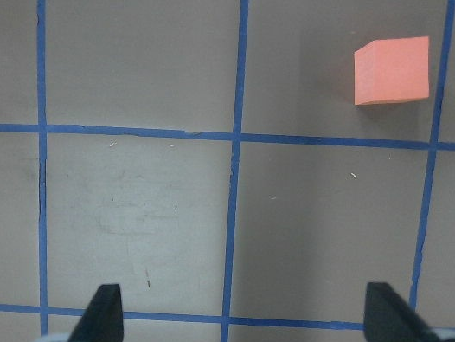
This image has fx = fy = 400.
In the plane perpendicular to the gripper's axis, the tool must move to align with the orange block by 167 millimetres right and 113 millimetres up.
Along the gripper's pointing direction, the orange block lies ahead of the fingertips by 298 millimetres.
